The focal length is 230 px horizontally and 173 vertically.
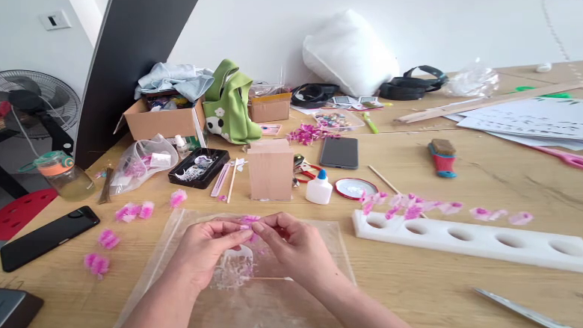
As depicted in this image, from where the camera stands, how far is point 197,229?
297mm

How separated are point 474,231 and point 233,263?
0.350m

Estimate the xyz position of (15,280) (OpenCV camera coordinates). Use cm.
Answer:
(-43.8, 26.4, 27.6)

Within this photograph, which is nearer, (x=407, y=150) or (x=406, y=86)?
(x=407, y=150)

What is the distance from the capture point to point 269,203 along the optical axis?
1.610 ft

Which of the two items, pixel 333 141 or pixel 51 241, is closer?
pixel 51 241

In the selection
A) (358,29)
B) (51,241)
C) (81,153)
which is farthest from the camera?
(358,29)

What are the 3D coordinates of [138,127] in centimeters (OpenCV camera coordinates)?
(-39.3, -12.5, 52.5)

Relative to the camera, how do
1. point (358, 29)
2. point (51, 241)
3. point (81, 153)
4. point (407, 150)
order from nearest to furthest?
point (51, 241) < point (81, 153) < point (407, 150) < point (358, 29)

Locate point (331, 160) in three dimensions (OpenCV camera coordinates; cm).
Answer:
(8.5, -1.3, 62.9)

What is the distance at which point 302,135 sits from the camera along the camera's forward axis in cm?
72.1

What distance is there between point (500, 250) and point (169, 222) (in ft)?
1.611

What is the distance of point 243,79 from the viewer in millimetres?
621

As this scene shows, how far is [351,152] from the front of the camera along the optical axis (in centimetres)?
66.8

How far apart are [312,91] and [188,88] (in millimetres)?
609

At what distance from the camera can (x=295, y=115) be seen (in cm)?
89.1

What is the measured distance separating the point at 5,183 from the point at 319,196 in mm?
1560

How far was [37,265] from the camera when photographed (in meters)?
0.301

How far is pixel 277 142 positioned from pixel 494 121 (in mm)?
594

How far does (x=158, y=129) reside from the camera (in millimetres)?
550

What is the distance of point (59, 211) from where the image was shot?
15.35 inches

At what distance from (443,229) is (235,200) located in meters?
0.321
